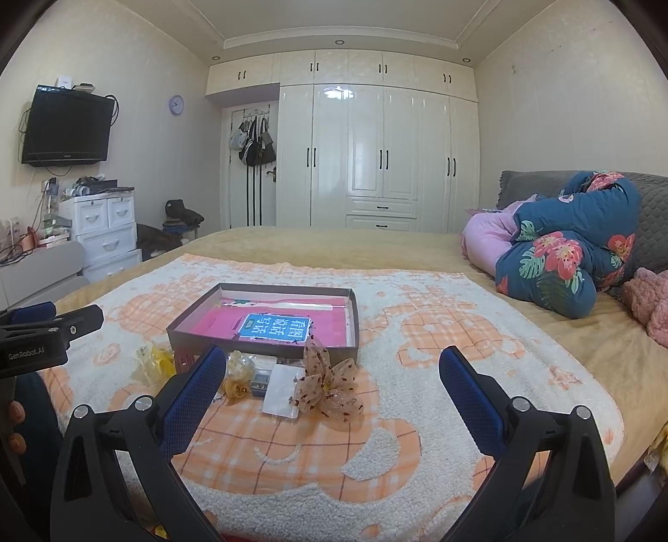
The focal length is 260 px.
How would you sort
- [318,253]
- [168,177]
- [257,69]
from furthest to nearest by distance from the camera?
1. [257,69]
2. [168,177]
3. [318,253]

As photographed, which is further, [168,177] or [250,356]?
[168,177]

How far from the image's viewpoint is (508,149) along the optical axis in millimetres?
1950

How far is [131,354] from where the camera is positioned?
1.030ft

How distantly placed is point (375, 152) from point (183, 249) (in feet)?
7.535

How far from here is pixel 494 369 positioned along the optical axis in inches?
12.61

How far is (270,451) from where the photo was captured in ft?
0.661

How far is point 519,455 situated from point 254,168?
3.697 m

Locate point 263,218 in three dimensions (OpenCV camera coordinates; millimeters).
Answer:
(-959, -717, 3425)

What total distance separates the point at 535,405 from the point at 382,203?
2.758 metres

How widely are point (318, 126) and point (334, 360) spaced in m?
2.863

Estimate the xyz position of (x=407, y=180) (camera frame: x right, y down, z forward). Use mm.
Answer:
(820, -1014, 2716)

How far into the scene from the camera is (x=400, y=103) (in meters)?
2.469

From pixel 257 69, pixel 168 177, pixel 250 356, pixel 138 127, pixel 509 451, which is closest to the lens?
pixel 509 451

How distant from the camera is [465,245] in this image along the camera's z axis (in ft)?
3.495

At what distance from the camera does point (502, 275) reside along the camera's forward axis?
26.14 inches

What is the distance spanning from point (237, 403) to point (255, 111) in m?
3.746

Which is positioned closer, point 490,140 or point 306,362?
point 306,362

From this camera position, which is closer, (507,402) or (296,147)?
(507,402)

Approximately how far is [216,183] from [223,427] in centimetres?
364.2

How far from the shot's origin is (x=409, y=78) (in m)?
2.354

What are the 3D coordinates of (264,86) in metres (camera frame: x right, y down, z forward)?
(-0.830, -2.235, 2.497)

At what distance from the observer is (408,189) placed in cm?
274.1
